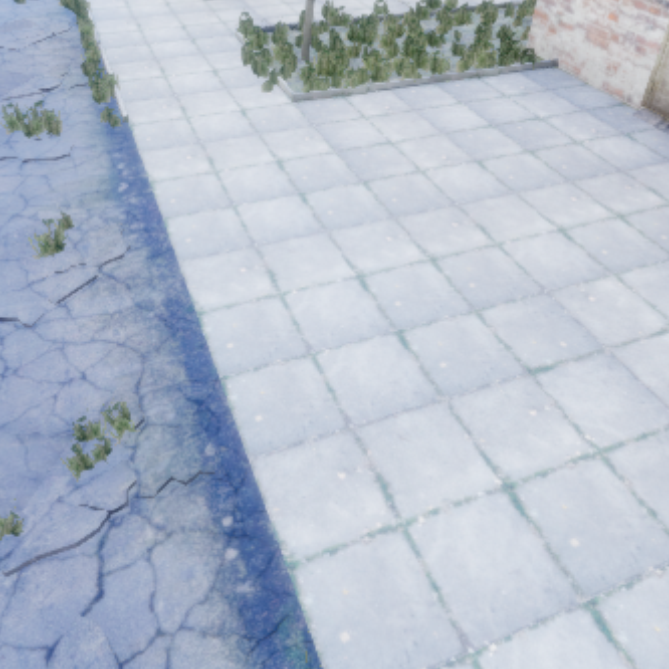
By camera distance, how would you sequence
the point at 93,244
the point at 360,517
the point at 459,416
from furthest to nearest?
the point at 93,244 > the point at 459,416 > the point at 360,517

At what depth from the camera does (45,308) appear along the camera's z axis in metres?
7.12

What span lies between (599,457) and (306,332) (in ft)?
9.96

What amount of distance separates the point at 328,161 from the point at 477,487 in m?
5.74

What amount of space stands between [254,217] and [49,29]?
9.35 m

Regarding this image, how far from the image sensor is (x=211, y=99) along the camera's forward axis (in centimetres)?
1130

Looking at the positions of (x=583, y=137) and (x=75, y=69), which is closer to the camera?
(x=583, y=137)

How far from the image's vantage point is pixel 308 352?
689cm

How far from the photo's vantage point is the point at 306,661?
4.83 meters

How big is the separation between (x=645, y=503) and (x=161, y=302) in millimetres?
5109

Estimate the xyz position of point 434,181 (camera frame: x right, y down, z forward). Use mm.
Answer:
(1502, -2327, 9534)

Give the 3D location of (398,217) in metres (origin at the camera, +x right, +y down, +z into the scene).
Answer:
(0.87, -1.64, 8.79)

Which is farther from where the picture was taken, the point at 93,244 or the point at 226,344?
the point at 93,244

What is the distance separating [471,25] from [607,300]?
404 inches

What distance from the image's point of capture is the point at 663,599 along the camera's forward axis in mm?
5344

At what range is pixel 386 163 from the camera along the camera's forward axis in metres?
9.86

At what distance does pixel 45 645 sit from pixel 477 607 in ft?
10.1

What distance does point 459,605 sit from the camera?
519cm

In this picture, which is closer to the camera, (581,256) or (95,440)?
(95,440)

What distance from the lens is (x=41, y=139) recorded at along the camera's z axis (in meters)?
9.87

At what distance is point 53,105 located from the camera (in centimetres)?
1082

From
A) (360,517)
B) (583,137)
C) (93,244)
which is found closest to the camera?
(360,517)

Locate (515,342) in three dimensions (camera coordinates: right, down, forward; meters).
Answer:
(1.93, 0.04, 7.19)
